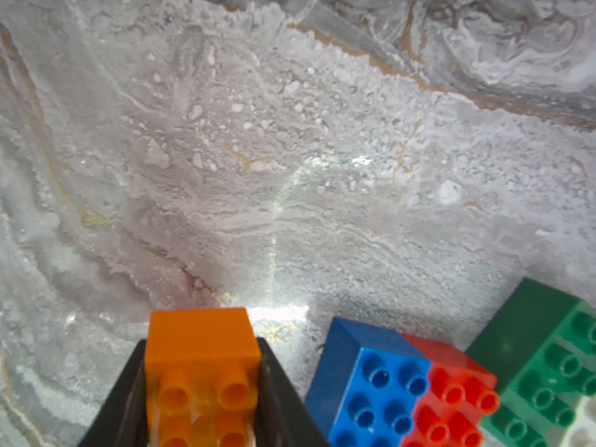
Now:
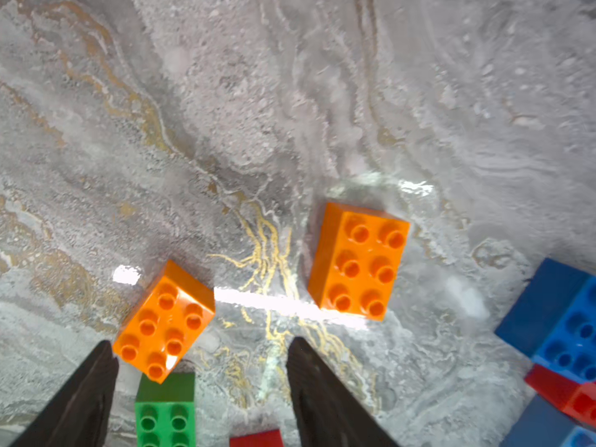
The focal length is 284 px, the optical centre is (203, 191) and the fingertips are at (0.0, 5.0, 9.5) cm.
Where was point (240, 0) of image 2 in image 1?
out of view
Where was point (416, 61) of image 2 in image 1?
[101, 117]
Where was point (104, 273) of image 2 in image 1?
out of view
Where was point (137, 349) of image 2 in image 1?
out of view
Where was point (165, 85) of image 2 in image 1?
out of view
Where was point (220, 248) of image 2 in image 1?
out of view
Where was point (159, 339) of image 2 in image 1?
out of view
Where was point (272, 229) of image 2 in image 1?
out of view
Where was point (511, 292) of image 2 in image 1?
[306, 364]
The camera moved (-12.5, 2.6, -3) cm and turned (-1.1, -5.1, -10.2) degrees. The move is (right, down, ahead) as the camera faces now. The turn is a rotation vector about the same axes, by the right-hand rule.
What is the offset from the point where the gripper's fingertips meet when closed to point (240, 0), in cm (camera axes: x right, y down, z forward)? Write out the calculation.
Match in image 1: out of view, so can't triangulate
Depth by eye ≈ 13.2 cm
Right of the camera ≈ 1.8 cm
Down from the camera ≈ -8.3 cm
From the fingertips = (right, down, depth) - fingertips = (1.8, -8.3, 13.2) - (0.0, 5.0, 9.5) = (1.8, -13.3, 3.7) cm
If I closed now, would that point be between the fingertips? no
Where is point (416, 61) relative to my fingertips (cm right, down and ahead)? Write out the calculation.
Match in image 1: (101, 117)
Lens distortion: small
With the camera's turn undone = (101, 117) rotated by (1.1, 5.1, 10.2) degrees = (143, 99)
Parallax in x = 143 - 416 = -273 px
Pixels from centre = 143 - 203 = -60 px
Depth = (focal length * move right - pixels from centre * move ahead) / parallax = (284 * (-12.5) - (-60) * (-3)) / (-273) = (-3550 - 180) / (-273) = -3730 / (-273) = 13.7 cm
Right of the camera ≈ 10.4 cm
Down from the camera ≈ -5.9 cm
From the fingertips = (right, down, depth) - fingertips = (10.4, -5.9, 13.7) - (0.0, 5.0, 9.5) = (10.4, -10.9, 4.2) cm
If I closed now, would that point be between the fingertips? no
